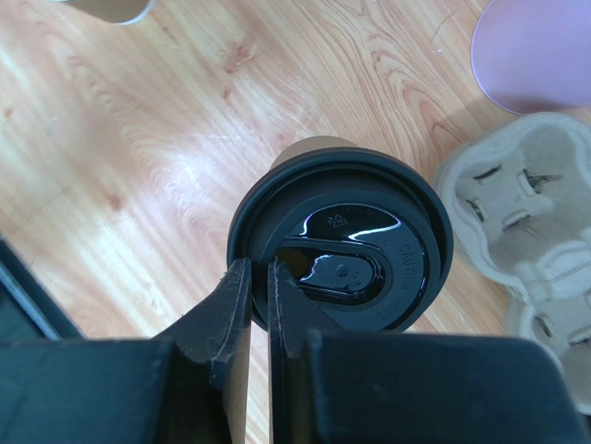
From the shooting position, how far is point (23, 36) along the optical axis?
336 mm

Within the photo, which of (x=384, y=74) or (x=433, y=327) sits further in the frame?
(x=433, y=327)

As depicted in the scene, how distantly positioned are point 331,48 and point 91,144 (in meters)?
0.229

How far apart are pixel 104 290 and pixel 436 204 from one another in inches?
12.93

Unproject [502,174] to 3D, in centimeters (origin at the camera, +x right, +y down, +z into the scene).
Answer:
(15.7, -3.6, 31.8)

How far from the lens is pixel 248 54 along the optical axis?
0.333 metres

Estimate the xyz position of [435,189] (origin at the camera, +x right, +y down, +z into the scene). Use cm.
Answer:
(9.6, -2.3, 28.6)

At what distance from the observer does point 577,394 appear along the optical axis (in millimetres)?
306

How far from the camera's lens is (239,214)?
14.9 cm

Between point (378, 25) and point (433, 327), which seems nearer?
point (378, 25)

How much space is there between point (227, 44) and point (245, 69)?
0.026 m

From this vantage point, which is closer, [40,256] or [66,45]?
[66,45]

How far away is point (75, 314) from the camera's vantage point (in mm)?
373

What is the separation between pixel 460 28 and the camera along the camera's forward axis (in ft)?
1.069

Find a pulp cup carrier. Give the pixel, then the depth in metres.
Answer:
[553, 241], 0.292 metres

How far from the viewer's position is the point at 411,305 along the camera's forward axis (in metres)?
0.163

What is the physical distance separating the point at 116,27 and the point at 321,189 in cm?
29.9

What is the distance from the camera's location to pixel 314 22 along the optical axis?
12.91 inches

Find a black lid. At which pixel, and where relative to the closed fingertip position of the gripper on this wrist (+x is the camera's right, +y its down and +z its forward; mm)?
(341, 241), offset (32, -9, 1)
